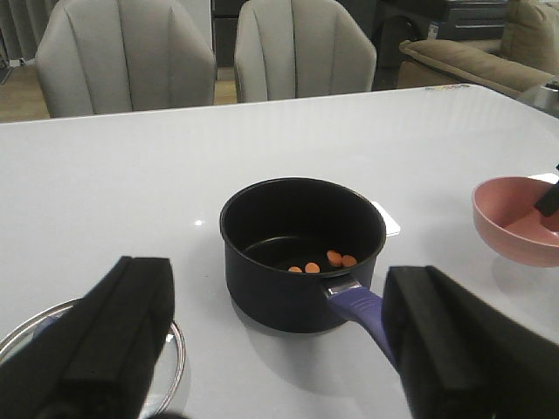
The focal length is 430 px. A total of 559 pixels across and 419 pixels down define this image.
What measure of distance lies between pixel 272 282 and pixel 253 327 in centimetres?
7.4

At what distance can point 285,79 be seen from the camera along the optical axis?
56.39 inches

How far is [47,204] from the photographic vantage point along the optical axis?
0.60 metres

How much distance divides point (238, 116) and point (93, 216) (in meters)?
0.41

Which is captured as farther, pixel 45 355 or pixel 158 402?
pixel 158 402

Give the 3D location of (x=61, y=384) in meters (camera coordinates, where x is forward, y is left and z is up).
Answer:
(0.067, 0.034, -0.030)

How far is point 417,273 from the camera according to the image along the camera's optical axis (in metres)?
0.10

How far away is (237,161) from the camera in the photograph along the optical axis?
732 mm

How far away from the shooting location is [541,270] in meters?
0.52

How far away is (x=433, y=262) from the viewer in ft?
1.71

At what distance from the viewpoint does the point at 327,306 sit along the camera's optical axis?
1.304ft

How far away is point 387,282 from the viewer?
10.5cm

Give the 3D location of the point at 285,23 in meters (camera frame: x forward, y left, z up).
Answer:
(1.389, -0.016, 0.539)

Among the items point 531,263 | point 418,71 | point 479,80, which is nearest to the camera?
point 531,263

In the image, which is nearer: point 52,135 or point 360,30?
point 52,135

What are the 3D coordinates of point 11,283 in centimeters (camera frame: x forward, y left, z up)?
(46.9, 29.2, -10.1)

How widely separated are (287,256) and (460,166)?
401 mm

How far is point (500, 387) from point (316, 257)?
44.6cm

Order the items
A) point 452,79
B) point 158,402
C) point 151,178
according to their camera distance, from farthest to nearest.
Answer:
point 452,79 → point 151,178 → point 158,402

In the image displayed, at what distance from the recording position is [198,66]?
1266mm

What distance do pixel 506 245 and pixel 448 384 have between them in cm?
44.4

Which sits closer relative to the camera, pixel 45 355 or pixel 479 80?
pixel 45 355

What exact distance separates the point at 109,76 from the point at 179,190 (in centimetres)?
79.5
